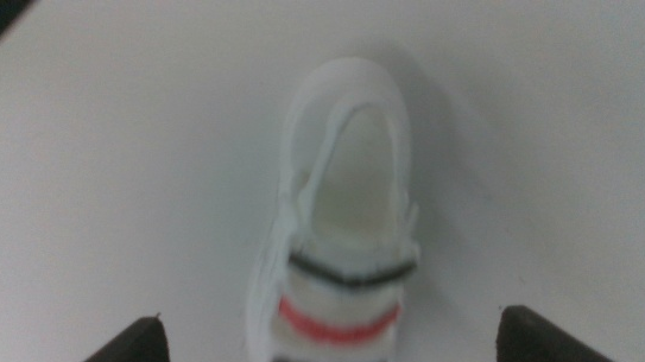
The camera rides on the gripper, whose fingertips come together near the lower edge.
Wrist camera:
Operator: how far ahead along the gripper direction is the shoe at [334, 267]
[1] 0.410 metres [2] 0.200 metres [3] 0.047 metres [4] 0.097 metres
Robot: 3
